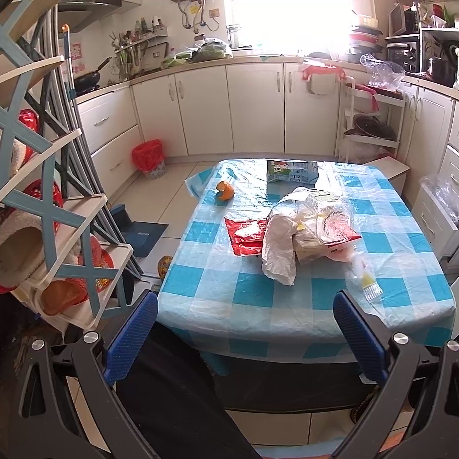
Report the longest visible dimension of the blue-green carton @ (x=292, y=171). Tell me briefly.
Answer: Probably 12.2 cm.
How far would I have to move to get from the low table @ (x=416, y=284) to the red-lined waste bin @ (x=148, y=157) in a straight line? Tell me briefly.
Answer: Straight line: 159.8 cm.
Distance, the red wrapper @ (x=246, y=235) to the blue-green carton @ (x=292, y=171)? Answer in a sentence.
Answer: I'd say 25.0 cm.
